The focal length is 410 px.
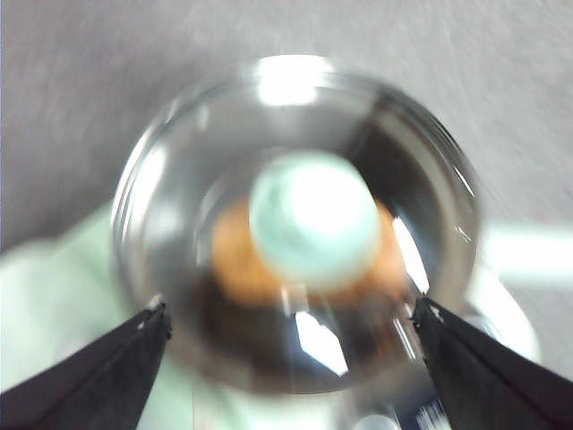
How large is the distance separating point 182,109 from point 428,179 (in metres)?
0.113

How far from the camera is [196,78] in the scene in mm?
337

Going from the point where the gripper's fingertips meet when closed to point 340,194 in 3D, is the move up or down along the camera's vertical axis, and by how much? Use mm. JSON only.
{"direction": "up", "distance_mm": 36}

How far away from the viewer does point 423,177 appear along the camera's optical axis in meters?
0.190

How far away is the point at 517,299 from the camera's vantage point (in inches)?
12.83

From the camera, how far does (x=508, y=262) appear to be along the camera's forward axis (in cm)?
33.2

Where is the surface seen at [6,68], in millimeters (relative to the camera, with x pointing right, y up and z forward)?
(-228, 117, 323)

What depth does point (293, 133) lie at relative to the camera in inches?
7.78

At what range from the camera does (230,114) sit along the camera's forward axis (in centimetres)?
18.0

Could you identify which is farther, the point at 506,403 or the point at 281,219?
the point at 281,219

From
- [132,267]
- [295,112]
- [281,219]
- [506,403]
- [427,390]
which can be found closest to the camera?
[506,403]

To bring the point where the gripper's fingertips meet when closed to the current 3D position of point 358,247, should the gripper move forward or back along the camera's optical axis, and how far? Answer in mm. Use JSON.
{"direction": "forward", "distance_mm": 27}

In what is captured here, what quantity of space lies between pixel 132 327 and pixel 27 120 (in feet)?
0.939

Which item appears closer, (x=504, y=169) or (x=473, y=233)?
(x=473, y=233)

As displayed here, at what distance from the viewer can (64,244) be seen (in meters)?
0.231

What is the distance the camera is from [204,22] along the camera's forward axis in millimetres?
349

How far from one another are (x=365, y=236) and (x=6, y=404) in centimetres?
11.4

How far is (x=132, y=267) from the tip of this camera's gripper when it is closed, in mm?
76

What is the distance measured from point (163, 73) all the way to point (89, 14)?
81 millimetres

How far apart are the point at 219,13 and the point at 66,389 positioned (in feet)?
1.130

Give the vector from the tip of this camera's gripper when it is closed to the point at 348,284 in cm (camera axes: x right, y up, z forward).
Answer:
(2.4, -0.1, 5.9)

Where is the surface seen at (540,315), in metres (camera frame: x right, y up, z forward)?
(0.197, -0.080, 0.325)

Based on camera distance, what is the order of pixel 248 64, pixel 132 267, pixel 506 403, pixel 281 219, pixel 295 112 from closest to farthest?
pixel 506 403 → pixel 281 219 → pixel 132 267 → pixel 295 112 → pixel 248 64

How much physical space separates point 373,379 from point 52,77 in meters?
0.325

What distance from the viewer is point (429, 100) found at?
35.6 centimetres

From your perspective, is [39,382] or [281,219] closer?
[39,382]

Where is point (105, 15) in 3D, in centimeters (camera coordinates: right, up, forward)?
(-15.7, 16.7, 34.1)
